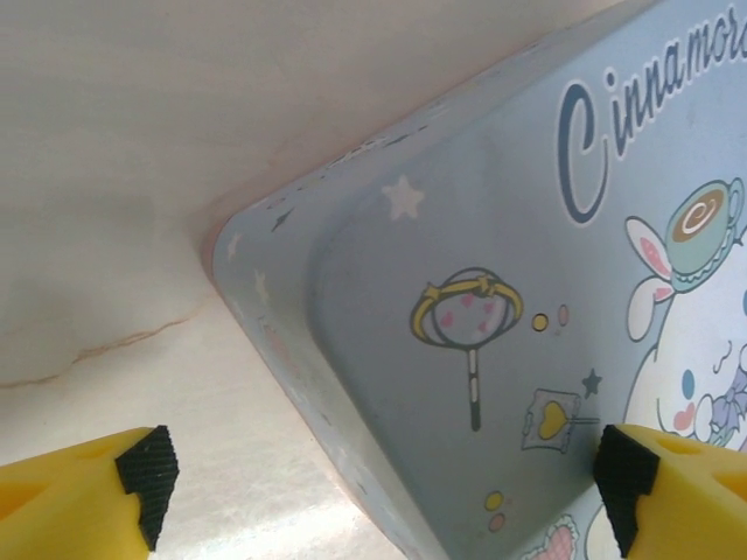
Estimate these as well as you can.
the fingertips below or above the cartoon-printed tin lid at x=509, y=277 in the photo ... below
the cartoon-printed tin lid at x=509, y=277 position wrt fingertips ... 2.3 cm right, then 3.6 cm up, then 0.7 cm forward
